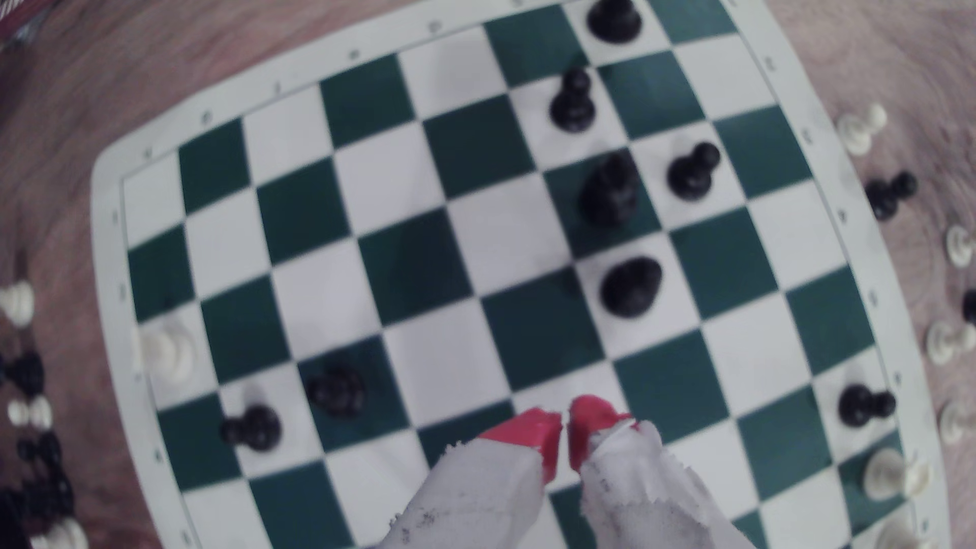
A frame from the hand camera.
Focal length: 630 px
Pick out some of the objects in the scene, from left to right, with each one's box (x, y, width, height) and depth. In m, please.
white chess piece: [0, 281, 35, 47], 0.223 m
black chess piece: [0, 352, 45, 47], 0.218 m
white chess piece: [8, 396, 45, 36], 0.214 m
green and white chessboard: [92, 0, 859, 549], 0.232 m
white chess piece: [139, 328, 56, 57], 0.209 m
black chess piece: [220, 405, 62, 47], 0.205 m
black chess piece: [306, 366, 60, 52], 0.206 m
black chess piece: [550, 68, 46, 65], 0.229 m
black chess piece: [579, 151, 63, 76], 0.209 m
black chess piece: [600, 257, 62, 61], 0.198 m
black chess piece: [667, 142, 54, 59], 0.220 m
white chess piece: [836, 103, 52, 53], 0.227 m
black chess piece: [838, 384, 59, 44], 0.208 m
white chess piece: [862, 448, 72, 53], 0.198 m
white chess piece: [926, 321, 50, 44], 0.212 m
white chess piece: [938, 400, 38, 45], 0.207 m
white chess piece: [946, 225, 30, 43], 0.223 m

